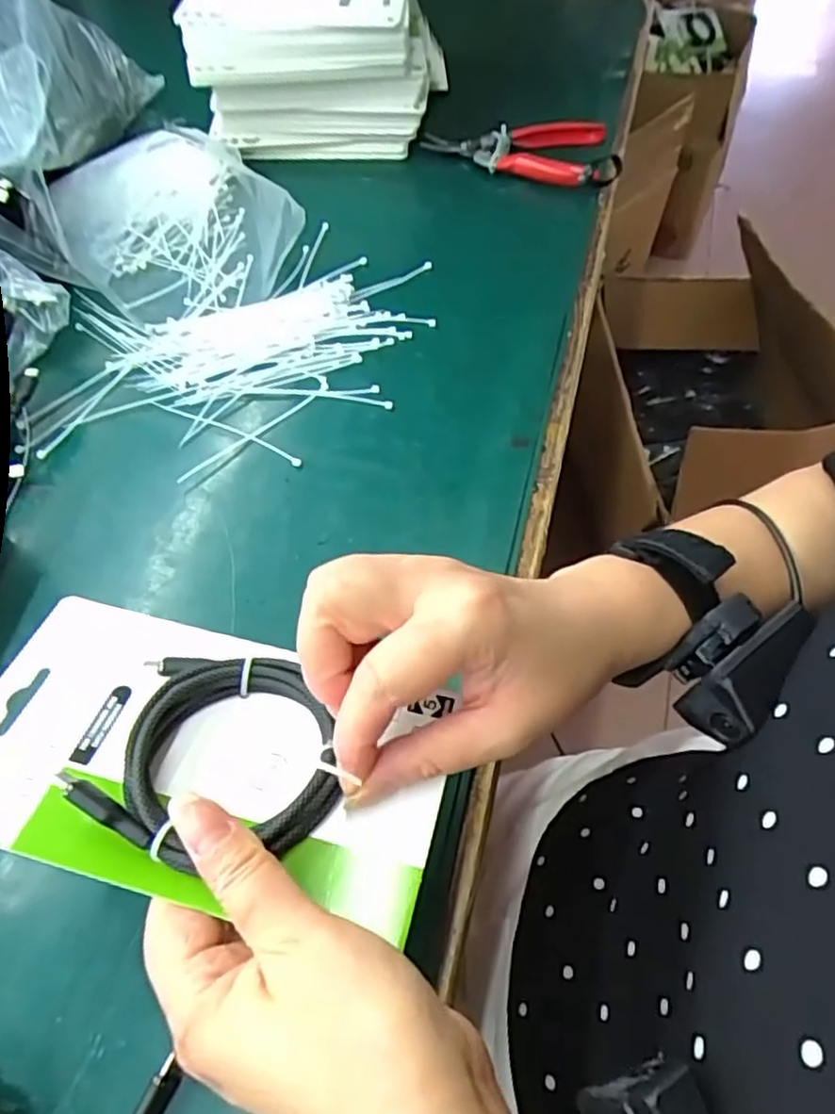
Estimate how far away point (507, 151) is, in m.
0.606
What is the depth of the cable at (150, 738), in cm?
24.5
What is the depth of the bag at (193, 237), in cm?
52.8
